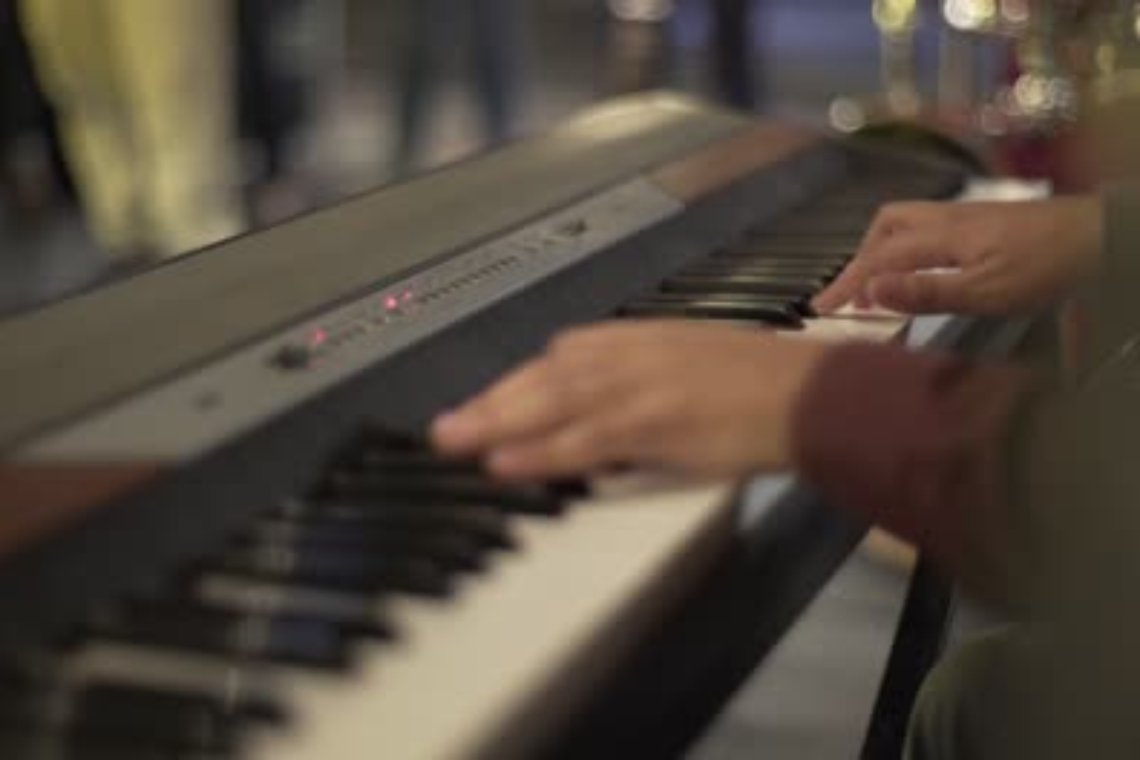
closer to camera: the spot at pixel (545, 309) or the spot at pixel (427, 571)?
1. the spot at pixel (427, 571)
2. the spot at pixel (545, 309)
1.
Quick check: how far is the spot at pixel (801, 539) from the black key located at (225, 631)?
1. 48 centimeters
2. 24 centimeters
2.
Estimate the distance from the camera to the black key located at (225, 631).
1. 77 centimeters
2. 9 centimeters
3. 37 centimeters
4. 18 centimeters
1.
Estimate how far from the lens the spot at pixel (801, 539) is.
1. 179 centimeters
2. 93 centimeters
2.
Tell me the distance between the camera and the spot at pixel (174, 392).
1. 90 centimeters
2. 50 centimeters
1.
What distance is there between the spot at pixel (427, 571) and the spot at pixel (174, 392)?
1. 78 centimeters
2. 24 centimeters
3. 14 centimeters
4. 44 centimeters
3.
